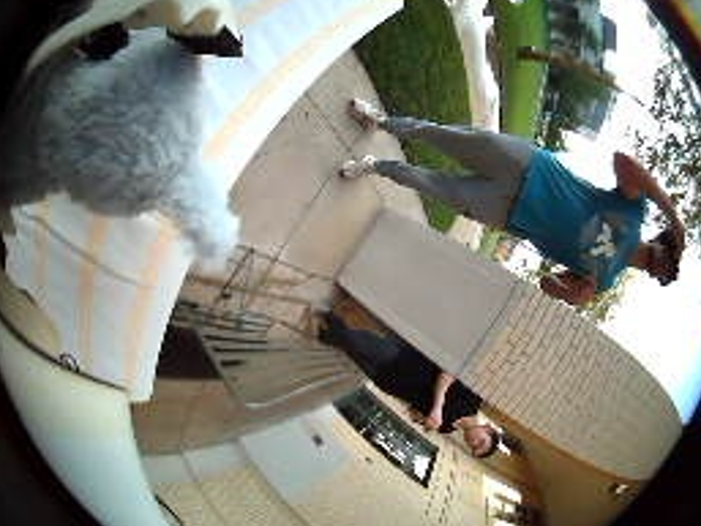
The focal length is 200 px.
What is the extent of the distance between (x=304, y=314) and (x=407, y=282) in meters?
0.877

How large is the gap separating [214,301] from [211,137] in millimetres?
1149

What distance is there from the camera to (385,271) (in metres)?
1.586

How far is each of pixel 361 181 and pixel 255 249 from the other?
834 mm

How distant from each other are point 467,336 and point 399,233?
35.63 inches

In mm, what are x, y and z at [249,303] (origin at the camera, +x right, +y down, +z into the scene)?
(-633, 268, 1215)

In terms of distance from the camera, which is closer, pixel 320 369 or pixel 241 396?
pixel 241 396

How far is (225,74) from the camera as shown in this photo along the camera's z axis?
0.107 m

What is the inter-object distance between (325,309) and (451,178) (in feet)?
4.962

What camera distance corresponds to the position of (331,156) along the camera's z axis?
3.551 feet

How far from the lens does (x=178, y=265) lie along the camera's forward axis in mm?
171

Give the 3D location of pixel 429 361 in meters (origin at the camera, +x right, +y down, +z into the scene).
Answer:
(0.520, 0.662, 1.257)

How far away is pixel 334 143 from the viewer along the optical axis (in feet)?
3.417

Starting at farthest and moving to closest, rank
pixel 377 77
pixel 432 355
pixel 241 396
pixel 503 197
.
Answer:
1. pixel 432 355
2. pixel 377 77
3. pixel 503 197
4. pixel 241 396

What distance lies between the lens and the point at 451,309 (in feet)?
4.203

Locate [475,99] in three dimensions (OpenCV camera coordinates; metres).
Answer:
(1.555, -1.951, 1.749)

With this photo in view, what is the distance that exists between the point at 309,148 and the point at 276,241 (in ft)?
1.803

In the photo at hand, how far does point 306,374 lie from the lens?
1.456ft

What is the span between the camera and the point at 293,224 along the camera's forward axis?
1.159 metres

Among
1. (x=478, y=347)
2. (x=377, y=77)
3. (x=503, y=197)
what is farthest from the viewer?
(x=478, y=347)

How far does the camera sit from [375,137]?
121.8 cm

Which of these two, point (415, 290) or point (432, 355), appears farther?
point (415, 290)

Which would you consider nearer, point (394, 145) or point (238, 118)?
point (238, 118)
